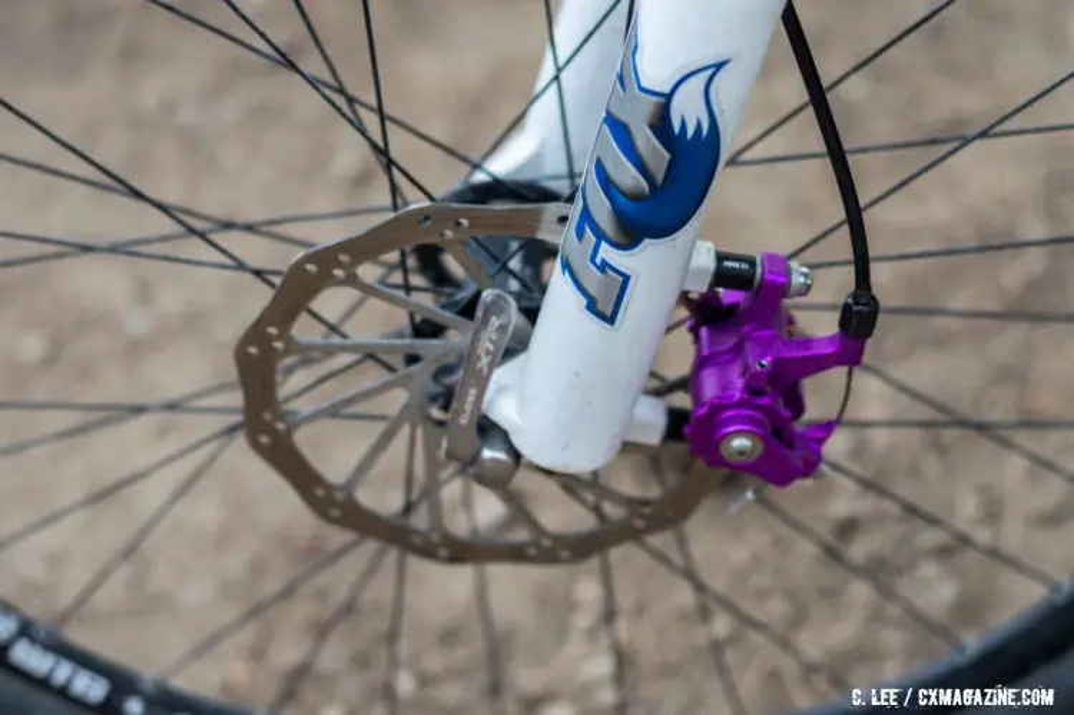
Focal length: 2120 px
line length the disc brake rotor at (420, 410) to the purple brake caliper at (762, 377): 5 inches
the purple brake caliper at (762, 377)-the spot at (321, 558) closer to camera: The purple brake caliper at (762, 377)
the disc brake rotor at (420, 410) depth value: 27 inches
distance between the spot at (321, 558) and the spot at (168, 449): 4 inches
the spot at (3, 282) distance from viewpoint: 40 inches
the spot at (168, 378) depth value: 38 inches
the spot at (168, 449) depth (from camera): 38 inches
distance from the spot at (168, 378) to the spot at (3, 282): 4 inches
